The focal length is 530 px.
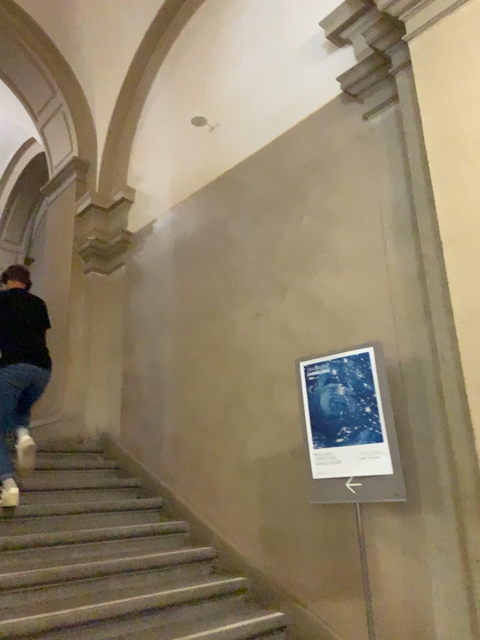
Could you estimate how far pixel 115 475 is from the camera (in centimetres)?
434

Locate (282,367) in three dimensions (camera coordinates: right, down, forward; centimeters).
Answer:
(27, 32, 344)

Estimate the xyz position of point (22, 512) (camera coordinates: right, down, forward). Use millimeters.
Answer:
(-1427, 1269, 3477)

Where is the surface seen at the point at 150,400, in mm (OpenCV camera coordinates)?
(-772, 694, 4516)

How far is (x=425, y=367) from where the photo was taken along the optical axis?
2664 mm

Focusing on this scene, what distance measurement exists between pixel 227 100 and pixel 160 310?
187 cm

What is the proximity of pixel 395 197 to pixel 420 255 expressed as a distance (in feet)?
1.54

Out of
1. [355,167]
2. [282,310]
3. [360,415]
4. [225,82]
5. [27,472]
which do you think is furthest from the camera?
[225,82]

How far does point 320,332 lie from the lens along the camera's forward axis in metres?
3.27

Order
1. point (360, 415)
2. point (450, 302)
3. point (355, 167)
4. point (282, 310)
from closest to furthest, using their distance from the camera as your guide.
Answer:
point (450, 302) → point (360, 415) → point (355, 167) → point (282, 310)

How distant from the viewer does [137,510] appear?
12.5ft

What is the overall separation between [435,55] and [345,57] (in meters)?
1.07

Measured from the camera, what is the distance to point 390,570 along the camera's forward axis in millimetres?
2623

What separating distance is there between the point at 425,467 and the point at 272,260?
1.71m

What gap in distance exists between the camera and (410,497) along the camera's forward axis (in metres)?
2.62

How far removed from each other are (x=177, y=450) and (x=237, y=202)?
77.7 inches

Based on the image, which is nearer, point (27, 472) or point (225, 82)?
point (27, 472)

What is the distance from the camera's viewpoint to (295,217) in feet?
11.8

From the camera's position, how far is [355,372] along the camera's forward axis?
2594 mm

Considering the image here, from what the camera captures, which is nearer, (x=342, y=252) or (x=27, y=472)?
(x=342, y=252)

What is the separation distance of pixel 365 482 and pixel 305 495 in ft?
2.21

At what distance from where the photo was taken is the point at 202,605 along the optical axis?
122 inches
